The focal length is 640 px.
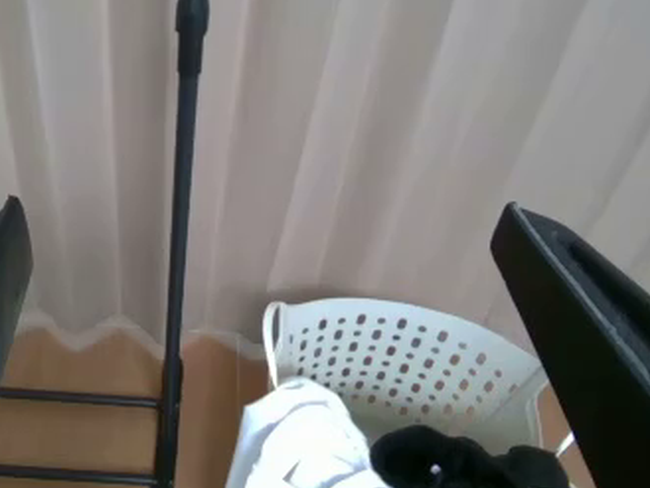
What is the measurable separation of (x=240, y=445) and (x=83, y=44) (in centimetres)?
64.0

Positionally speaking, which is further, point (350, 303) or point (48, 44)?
point (350, 303)

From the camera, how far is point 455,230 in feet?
4.215

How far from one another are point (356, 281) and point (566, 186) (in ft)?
1.364

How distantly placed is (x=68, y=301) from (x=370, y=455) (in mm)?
688

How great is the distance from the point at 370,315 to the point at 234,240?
0.306 metres

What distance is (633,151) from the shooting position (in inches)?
47.16

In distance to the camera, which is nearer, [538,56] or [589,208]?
[538,56]

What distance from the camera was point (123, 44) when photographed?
95.2cm

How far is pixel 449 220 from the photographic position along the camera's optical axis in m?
1.267

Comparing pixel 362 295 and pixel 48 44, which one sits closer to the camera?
pixel 48 44

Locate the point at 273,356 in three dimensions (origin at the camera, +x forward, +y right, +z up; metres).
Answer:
(0.891, -0.073, -0.156)

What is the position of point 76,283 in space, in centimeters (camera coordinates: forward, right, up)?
(121.0, -48.9, -7.8)

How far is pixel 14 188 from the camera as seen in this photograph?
42.74 inches

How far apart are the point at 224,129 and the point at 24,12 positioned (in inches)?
14.34

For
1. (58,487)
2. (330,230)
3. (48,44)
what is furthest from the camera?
(330,230)

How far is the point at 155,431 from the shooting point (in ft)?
3.957

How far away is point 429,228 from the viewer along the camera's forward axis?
127.1 cm

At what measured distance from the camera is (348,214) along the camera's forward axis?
124.3 centimetres

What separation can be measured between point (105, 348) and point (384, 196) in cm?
66.6

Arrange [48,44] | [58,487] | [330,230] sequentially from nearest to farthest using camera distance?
[48,44]
[58,487]
[330,230]

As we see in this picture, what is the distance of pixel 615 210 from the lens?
4.233ft

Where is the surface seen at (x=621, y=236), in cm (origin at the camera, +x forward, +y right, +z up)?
(133.9, 55.8, 1.4)
